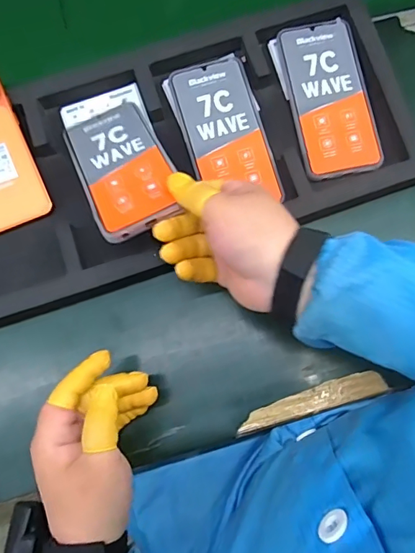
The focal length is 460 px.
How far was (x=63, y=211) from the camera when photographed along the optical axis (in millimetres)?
464

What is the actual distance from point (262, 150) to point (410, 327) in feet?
0.793

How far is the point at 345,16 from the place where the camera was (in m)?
0.475

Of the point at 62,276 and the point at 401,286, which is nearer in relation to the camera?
the point at 401,286

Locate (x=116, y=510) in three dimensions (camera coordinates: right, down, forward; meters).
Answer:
(-0.067, 0.176, 0.356)

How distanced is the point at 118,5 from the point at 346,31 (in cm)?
95.6

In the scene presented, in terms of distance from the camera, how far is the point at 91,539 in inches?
13.77

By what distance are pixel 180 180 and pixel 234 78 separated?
166mm

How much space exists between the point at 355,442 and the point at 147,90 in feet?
1.273

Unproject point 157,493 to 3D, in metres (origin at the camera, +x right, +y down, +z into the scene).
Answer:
(-0.059, 0.261, 0.564)

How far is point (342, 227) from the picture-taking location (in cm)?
45.2

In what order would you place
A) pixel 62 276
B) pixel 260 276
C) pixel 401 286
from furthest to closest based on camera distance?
pixel 62 276 → pixel 260 276 → pixel 401 286

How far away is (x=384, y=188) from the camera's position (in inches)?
17.48

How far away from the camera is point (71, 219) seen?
45.9 centimetres

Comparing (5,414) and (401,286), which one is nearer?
(401,286)

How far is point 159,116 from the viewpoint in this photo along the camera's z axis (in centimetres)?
48.7

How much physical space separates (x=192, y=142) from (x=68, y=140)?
0.401 ft

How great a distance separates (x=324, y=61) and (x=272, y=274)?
272mm

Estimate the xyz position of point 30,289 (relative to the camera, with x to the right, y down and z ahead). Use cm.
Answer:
(-16.3, 1.2, 45.0)

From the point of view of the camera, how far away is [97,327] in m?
0.463

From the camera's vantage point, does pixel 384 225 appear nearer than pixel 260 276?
No

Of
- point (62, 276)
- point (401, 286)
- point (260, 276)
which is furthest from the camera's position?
point (62, 276)

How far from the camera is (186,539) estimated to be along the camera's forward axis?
522mm
